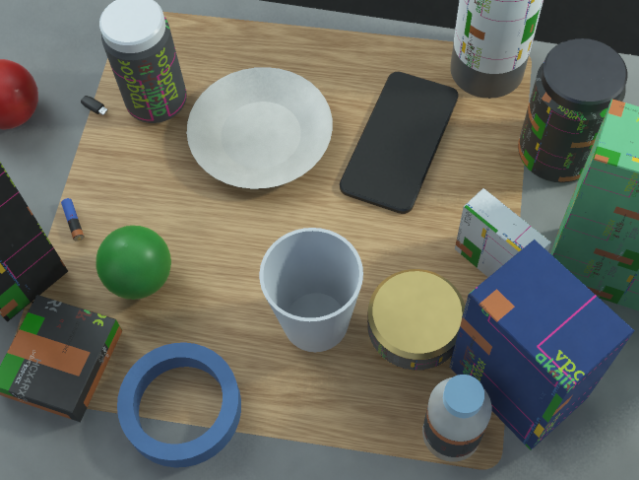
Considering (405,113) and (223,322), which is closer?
(223,322)

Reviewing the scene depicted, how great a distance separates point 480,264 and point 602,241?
0.123 metres

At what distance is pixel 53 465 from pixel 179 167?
0.308 metres

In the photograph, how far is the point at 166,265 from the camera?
0.830m

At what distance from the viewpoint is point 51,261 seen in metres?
0.844

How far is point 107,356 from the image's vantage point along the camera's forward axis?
827mm

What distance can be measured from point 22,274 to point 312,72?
0.360 m

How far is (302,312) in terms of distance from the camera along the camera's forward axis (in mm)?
844

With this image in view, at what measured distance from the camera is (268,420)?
0.803 meters

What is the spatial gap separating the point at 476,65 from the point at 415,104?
0.072m

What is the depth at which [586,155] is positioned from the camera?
857 millimetres

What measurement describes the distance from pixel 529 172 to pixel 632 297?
16.1 centimetres

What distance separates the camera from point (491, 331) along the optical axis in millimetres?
691

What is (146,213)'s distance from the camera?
0.902m

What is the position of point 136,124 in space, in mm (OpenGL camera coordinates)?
(-187, 117, -951)

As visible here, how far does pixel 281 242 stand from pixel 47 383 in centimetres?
23.4

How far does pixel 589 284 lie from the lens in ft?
2.726

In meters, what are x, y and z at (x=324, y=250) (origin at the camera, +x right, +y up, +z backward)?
(0.004, -0.009, -0.794)

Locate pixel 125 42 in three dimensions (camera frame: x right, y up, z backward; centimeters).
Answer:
(-17.5, 17.7, -84.0)
